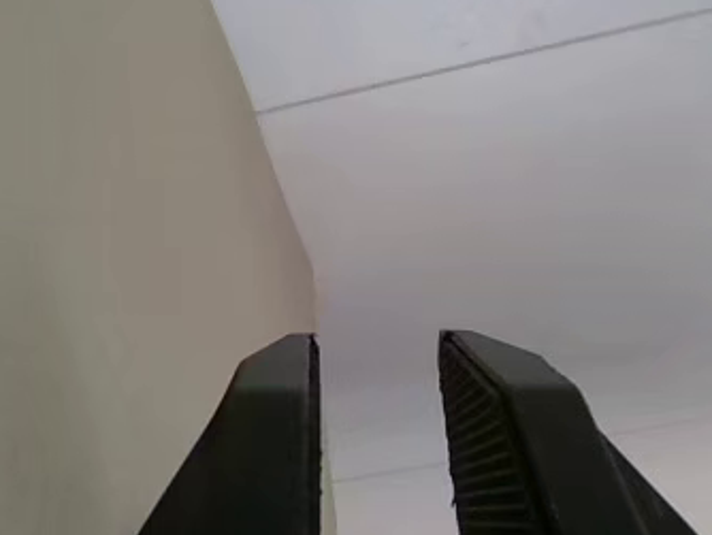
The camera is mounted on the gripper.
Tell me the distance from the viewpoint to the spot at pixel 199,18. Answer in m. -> Estimated at 0.598 meters.
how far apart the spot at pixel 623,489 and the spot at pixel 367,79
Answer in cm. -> Looks like 64.6 centimeters.
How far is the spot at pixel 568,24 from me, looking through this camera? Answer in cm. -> The depth is 66.6 centimeters.
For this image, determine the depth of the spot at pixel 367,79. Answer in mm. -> 692 millimeters or so.
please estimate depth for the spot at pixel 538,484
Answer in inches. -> It's 2.7 inches away.
